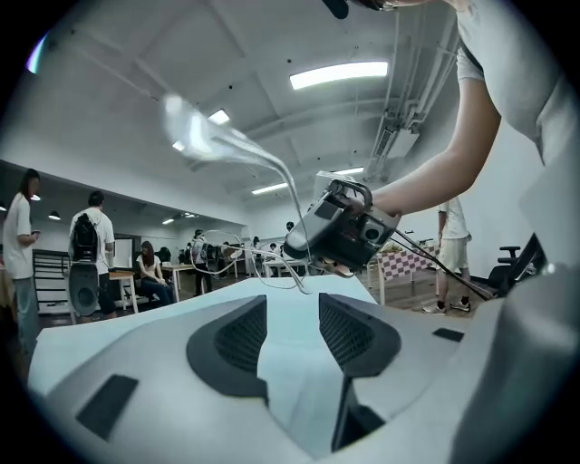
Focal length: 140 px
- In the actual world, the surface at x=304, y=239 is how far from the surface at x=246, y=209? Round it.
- 5.73 m
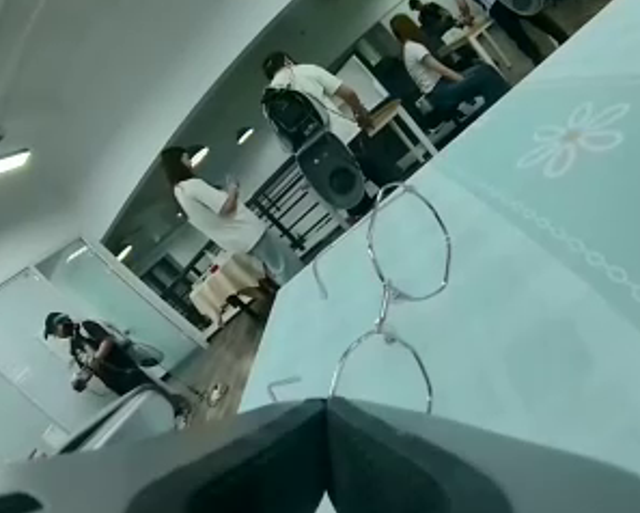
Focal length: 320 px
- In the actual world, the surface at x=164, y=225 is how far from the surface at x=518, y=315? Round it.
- 5.01 m
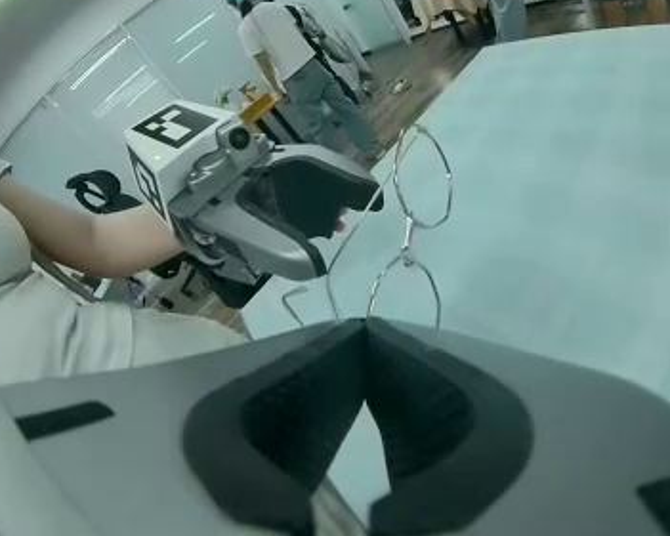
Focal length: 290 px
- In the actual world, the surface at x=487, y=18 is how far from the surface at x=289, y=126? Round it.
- 2.32 m
